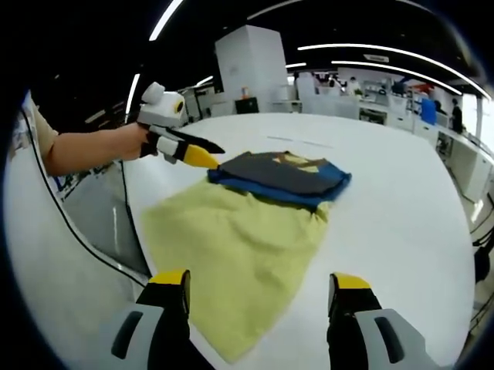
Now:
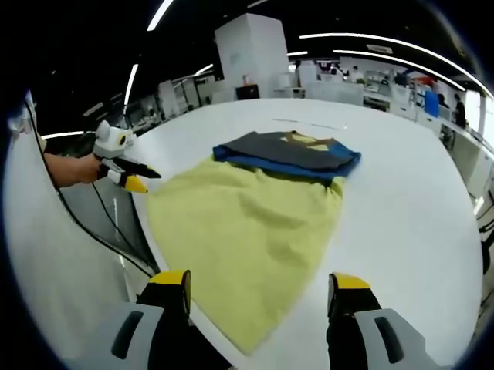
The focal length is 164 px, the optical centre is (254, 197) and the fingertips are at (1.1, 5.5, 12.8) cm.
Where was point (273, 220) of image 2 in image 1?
[258, 246]
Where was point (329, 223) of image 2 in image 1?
[311, 249]
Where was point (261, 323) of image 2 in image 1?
[245, 337]
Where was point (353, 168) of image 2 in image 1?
[342, 191]
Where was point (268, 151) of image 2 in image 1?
[259, 174]
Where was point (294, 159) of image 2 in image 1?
[284, 182]
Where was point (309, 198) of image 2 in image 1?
[294, 224]
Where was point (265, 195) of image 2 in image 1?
[253, 220]
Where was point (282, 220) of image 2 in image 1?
[267, 247]
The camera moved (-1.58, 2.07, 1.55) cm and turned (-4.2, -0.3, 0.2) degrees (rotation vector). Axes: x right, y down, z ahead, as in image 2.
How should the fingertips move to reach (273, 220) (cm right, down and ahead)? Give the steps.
In image 1: (258, 246)
Lens distortion: small
Without the rotation = (258, 246) rotated by (4.2, 0.3, -0.2) degrees = (259, 233)
Disparity in x = 259 - 273 = -14 px
Pixels from centre = 259 - 254 = 5 px
Depth = (focal length · move right - pixels from centre · move ahead) / disparity = (164 · (-1.58) - 5 · 1.55) / (-14) = (-259.12 - 7.75) / (-14) = -266.87 / (-14) = 19.1 cm
Right of the camera = (x - centre x) · depth / focal length = (273 - 254) · 19.1 / 164 = 2.2 cm
Down from the camera = (y - centre y) · depth / focal length = (220 - 197) · 19.1 / 164 = 2.7 cm
Offset = (right, down, depth) - fingertips = (2.2, 2.7, 19.1) - (1.1, 5.5, 12.8) = (1.1, -2.8, 6.3) cm
Is that point where the fingertips would close? no
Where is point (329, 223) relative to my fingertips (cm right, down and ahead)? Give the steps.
In image 1: (311, 249)
Lens distortion: too large to triangulate
Depth by eye ≈ 17.8 cm
Right of the camera ≈ 8.8 cm
Down from the camera ≈ 3.2 cm
Offset = (right, down, depth) - fingertips = (8.8, 3.2, 17.8) - (1.1, 5.5, 12.8) = (7.7, -2.3, 5.0) cm
Is that point where the fingertips would close? no
